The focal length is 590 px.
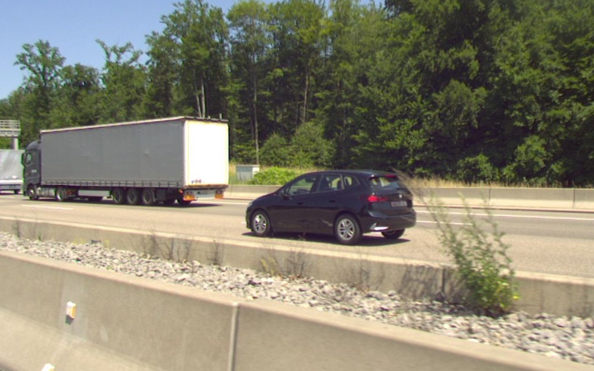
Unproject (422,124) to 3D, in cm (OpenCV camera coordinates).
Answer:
(946, -444, 4346)

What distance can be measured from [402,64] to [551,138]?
12611 mm

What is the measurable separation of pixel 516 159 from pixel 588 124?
18.6ft

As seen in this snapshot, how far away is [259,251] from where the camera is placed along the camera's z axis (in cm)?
1165

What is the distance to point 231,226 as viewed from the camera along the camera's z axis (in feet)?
58.0

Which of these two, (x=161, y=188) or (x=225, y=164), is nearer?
(x=225, y=164)

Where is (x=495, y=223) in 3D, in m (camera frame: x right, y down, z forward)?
(1.23, 0.23, 3.58)

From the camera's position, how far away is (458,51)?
4259cm

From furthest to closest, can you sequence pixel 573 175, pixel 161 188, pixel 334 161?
pixel 334 161
pixel 573 175
pixel 161 188

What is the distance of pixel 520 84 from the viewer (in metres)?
38.6

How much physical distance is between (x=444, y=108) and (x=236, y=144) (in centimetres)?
2291

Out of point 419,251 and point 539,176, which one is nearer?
point 419,251

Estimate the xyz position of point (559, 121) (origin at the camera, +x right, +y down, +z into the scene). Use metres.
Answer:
(19.53, -4.65, 42.55)

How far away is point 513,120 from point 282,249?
31988mm

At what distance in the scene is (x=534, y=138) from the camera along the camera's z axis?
39.4 metres

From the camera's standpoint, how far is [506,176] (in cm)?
4002

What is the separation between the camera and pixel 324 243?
1264cm

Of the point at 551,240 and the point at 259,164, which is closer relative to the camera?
the point at 551,240

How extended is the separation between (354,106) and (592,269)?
52.4 metres

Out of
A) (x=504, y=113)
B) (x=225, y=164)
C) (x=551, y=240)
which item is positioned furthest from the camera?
(x=504, y=113)

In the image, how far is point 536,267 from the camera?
8.91 m

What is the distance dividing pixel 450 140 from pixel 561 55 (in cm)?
982

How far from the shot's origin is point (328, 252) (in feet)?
36.9
